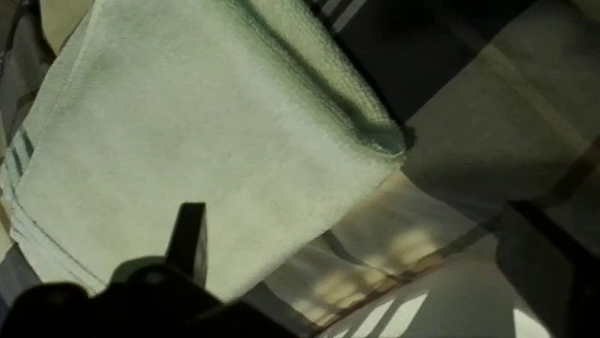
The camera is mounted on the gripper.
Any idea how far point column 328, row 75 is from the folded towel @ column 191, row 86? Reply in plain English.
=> distance from point column 328, row 75 to the folded towel @ column 191, row 86 is roughly 8.7 cm
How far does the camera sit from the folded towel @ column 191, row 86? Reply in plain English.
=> Looking through the camera, the folded towel @ column 191, row 86 is about 33.3 cm away.
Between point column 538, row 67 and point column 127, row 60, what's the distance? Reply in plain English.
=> The distance separating point column 538, row 67 and point column 127, row 60 is roughly 24.2 cm.
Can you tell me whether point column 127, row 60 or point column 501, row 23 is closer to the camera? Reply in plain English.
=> Of point column 127, row 60 and point column 501, row 23, the camera is closer to point column 501, row 23.
